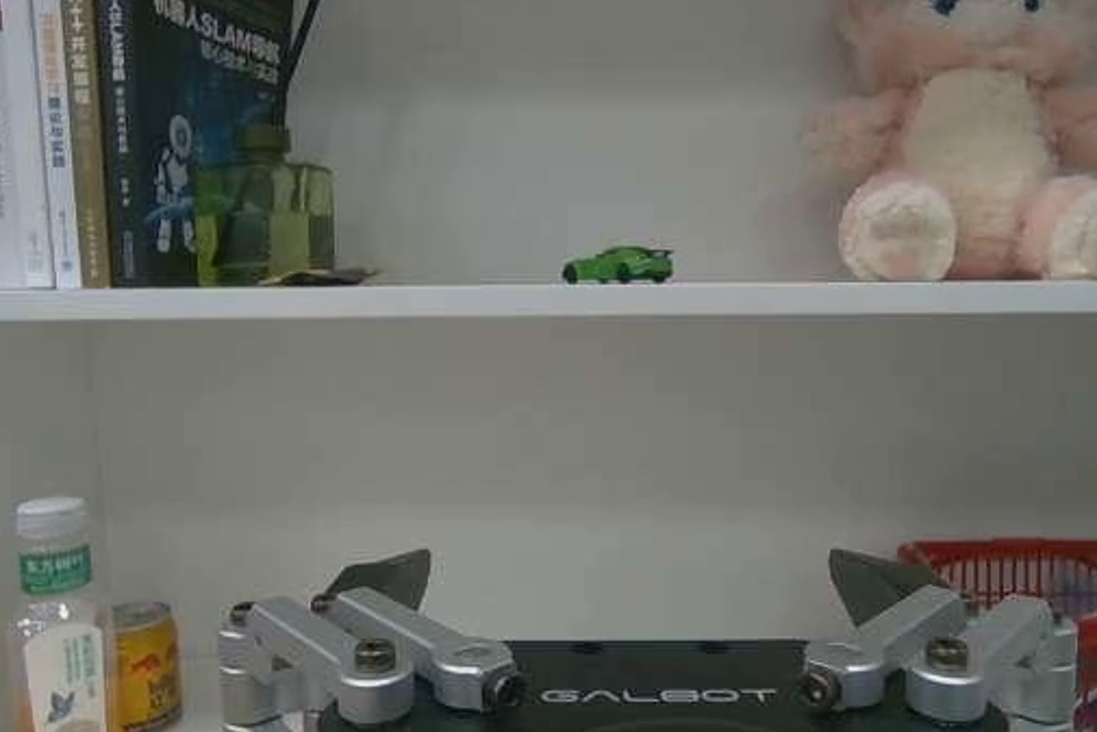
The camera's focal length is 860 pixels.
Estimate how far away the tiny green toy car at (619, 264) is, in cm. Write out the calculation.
Real size ≈ 7.6 cm
Endpoints: (565, 264), (672, 264)
Size in the image = 672 − 565 = 107 px
Distance = focal length × real size ÷ size in the image = 860 × 7.6 ÷ 107 = 61.1 cm
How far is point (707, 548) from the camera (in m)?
0.76
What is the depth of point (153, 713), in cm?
64.9
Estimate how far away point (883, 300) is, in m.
0.50
